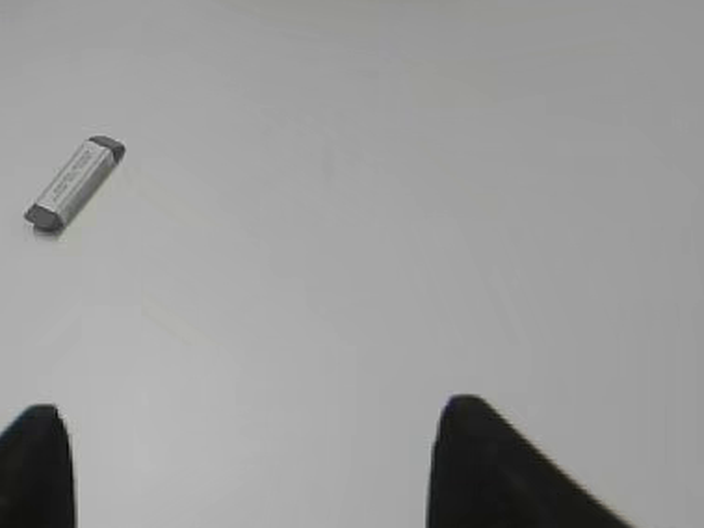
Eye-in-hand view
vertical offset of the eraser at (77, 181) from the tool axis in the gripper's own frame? 6.7 cm down
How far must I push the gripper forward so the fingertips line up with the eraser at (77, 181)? 33.0 cm
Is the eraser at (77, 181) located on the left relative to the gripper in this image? yes
